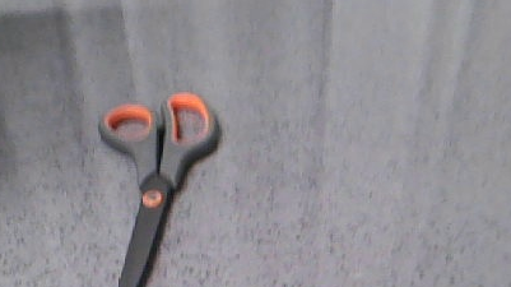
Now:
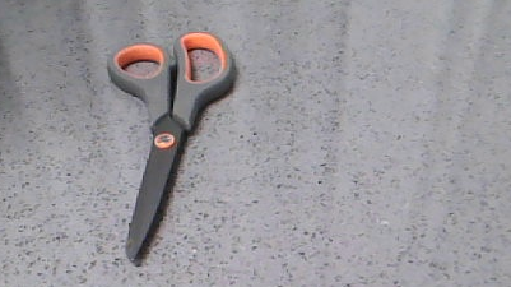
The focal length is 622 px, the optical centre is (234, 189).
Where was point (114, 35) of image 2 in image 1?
[104, 95]
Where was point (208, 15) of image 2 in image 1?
[193, 76]
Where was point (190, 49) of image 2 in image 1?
[176, 109]
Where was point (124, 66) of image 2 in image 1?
[114, 126]
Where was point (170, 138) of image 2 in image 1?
[157, 195]
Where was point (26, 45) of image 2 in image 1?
[21, 105]
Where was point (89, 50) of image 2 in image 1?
[81, 110]
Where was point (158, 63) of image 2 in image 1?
[146, 122]
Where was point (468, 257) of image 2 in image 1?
out of view
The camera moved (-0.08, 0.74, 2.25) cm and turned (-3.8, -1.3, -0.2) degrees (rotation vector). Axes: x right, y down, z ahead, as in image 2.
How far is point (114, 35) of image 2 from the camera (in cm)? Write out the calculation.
Match in image 1: (104, 95)
Lens distortion: small
With the camera's turn undone = (104, 95) rotated by (3.8, 1.3, 0.2) degrees = (118, 52)
Disparity in y = 52 - 35 = 17 px
Pixels from centre = 52 - 189 = -137 px
Depth = (focal length * move down - pixels from centre * move ahead) / disparity = (622 * 0.74 - (-137) * 2.25) / 17 = (460.28 - (-308.25)) / 17 = 768.53 / 17 = 45.2 cm
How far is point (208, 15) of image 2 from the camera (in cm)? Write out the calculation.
Match in image 1: (193, 76)
Lens distortion: small
With the camera's turn undone = (193, 76) rotated by (3.8, 1.3, 0.2) degrees = (207, 33)
Disparity in y = 33 - 15 = 18 px
Pixels from centre = 33 - 189 = -156 px
Depth = (focal length * move down - pixels from centre * move ahead) / disparity = (622 * 0.74 - (-156) * 2.25) / 18 = (460.28 - (-351)) / 18 = 811.28 / 18 = 45.1 cm
